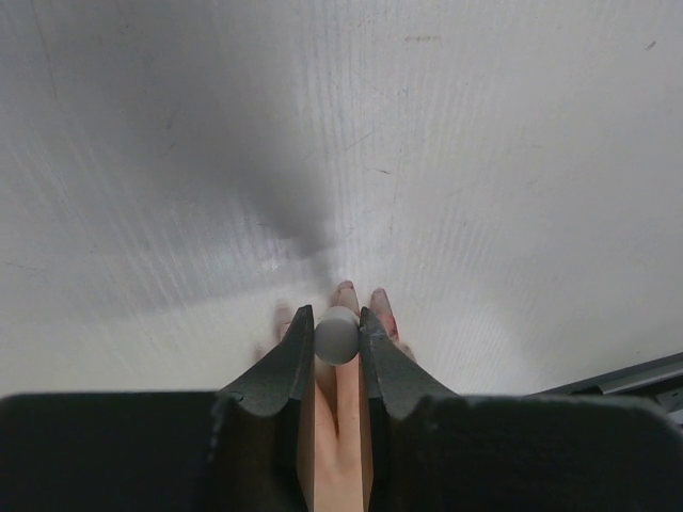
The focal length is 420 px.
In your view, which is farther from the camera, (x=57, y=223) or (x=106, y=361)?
(x=106, y=361)

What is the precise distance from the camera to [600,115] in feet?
0.50

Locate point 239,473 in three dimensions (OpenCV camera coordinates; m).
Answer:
(-0.012, 0.024, 0.047)

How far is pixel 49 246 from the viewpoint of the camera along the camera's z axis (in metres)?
0.13

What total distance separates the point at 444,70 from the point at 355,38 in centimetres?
3.0

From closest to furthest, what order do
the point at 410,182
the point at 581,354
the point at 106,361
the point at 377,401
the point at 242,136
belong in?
the point at 377,401, the point at 242,136, the point at 410,182, the point at 106,361, the point at 581,354

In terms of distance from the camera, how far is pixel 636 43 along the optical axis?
13.4cm

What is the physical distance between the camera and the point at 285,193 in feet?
0.46

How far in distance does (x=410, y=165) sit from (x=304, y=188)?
0.123 ft

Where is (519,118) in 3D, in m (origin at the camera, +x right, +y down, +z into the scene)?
(0.060, -0.049, 0.143)

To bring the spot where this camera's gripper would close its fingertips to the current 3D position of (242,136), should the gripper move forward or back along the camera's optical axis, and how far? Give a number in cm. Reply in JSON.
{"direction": "back", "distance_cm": 2.8}

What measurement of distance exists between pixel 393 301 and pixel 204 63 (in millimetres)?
128

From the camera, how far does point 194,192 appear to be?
0.13 meters

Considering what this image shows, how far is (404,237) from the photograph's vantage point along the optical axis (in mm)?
168

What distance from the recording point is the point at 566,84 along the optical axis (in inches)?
5.44

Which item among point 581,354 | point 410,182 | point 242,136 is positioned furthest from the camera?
point 581,354

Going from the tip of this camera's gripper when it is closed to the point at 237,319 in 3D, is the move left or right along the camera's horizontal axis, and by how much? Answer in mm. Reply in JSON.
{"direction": "left", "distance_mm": 43}

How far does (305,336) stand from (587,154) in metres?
0.13

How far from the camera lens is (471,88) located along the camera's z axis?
0.13m

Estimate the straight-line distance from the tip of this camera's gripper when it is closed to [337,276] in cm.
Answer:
2.7

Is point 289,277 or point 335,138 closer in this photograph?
point 335,138

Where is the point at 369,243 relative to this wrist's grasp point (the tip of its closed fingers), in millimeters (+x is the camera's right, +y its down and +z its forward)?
(12, -24, 16)

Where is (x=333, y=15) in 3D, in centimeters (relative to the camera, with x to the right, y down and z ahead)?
(-0.3, -6.3, 10.5)

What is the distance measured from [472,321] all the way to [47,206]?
0.20 m

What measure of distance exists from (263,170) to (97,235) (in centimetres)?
5.6

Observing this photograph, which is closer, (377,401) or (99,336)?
(377,401)

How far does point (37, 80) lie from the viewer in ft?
0.32
